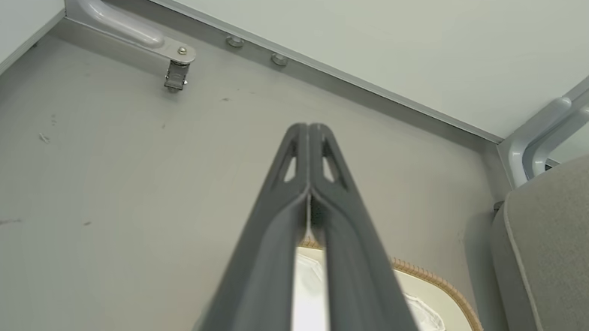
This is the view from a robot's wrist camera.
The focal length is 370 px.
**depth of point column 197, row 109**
64.5 cm

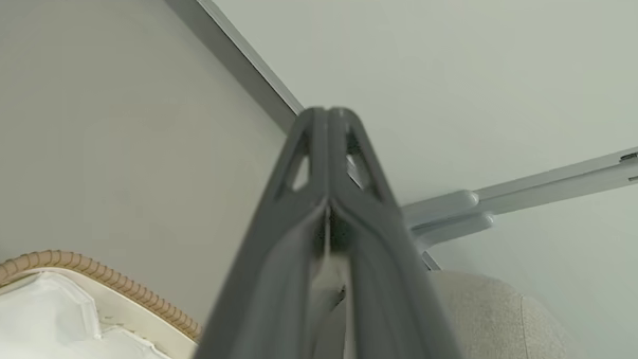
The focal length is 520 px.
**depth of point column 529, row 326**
61.8 cm

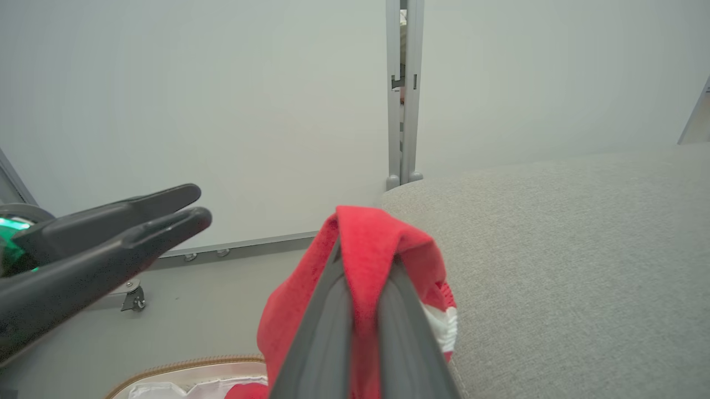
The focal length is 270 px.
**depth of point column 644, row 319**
21.6 cm

